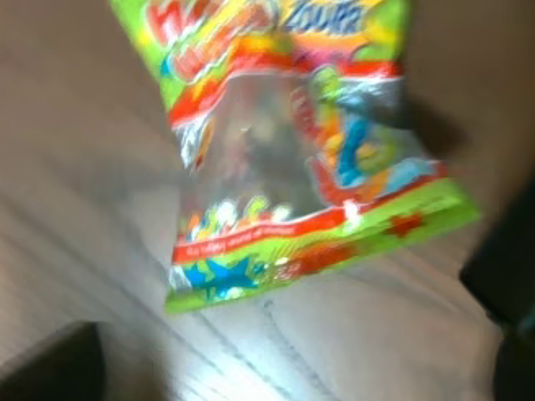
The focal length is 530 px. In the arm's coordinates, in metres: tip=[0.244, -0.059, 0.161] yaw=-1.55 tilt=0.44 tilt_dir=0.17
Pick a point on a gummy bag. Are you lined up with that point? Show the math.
Gummy bag: pixel (260, 0)
Going straight down, the gripper lands at: (312, 240)
Error right in the image ≈ -0.026 m
Error up in the image ≈ 0.105 m
Image right, in the arm's axes = (cos(yaw), sin(yaw)) = (cos(-1.55), sin(-1.55)) = (0.021, -1.000)
Image up, in the arm's axes = (-sin(yaw), cos(yaw)) = (1.000, 0.021)
Move = error right * image right + error up * image up = -0.026 * (0.021, -1.000) + 0.105 * (1.000, 0.021) = (0.104, 0.028) m
New position = tip + move = (0.244, -0.059) + (0.104, 0.028) = (0.348, -0.031) m
Distance to move = sqrt(0.104^2 + 0.028^2) = 0.108 m
Lined up (within 0.02 m)? 0.108 >= 0.02, so no
